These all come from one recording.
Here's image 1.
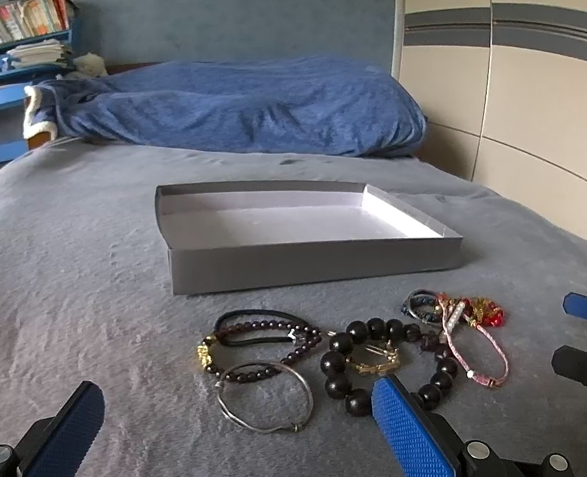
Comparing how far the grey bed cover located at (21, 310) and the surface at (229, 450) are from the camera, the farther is the grey bed cover located at (21, 310).
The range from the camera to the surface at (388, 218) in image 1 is 439 millimetres.
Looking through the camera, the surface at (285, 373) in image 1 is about 172 millimetres away.
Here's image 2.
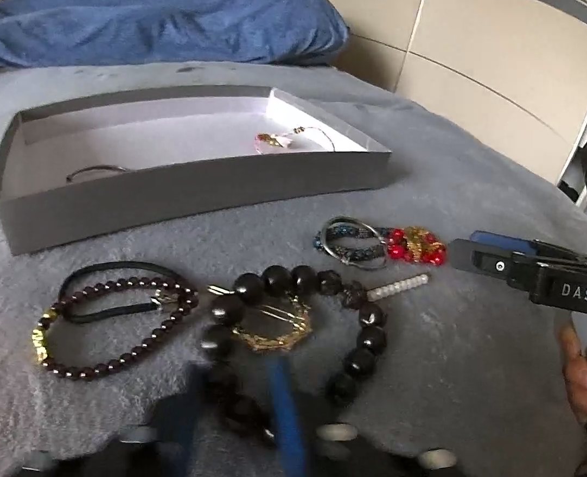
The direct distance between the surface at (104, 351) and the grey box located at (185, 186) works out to 99 millimetres.
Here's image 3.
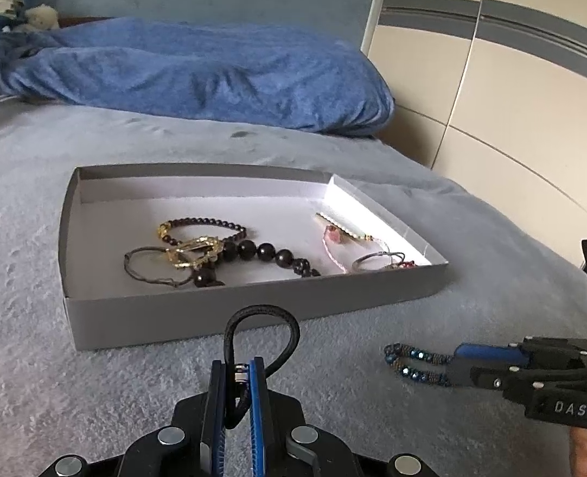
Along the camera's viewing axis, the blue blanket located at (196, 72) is 867 millimetres out.
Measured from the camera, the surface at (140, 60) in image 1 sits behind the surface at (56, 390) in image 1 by 1351 millimetres.
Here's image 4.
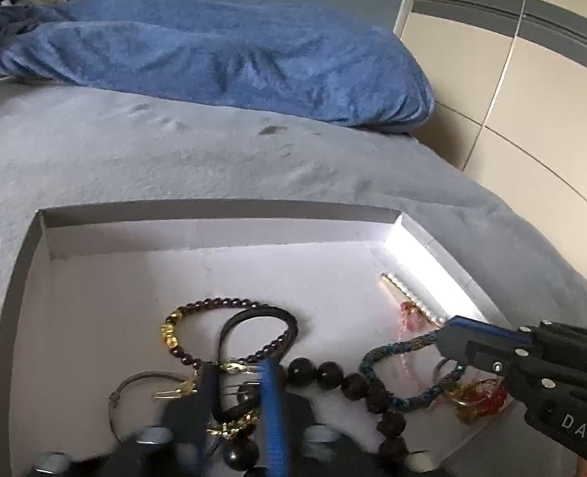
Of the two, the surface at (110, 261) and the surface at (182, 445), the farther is the surface at (110, 261).
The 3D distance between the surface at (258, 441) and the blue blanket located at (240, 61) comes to 861 millimetres.
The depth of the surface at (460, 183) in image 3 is 1461 millimetres.
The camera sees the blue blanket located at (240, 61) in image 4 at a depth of 776 millimetres.
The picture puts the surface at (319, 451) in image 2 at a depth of 68 millimetres.
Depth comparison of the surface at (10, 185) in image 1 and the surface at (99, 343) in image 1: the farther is the surface at (10, 185) in image 1.
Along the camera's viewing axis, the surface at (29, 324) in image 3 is 137 millimetres out.
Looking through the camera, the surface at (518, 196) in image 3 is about 1187 millimetres away.
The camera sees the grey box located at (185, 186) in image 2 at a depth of 176 millimetres.
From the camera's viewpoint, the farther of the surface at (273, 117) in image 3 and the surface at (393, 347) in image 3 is the surface at (273, 117) in image 3.
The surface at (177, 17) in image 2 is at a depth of 806 millimetres.
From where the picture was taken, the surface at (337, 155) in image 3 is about 745 millimetres away.
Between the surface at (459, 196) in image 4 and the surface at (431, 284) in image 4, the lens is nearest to the surface at (431, 284) in image 4.
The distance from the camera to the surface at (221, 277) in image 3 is 224 millimetres.
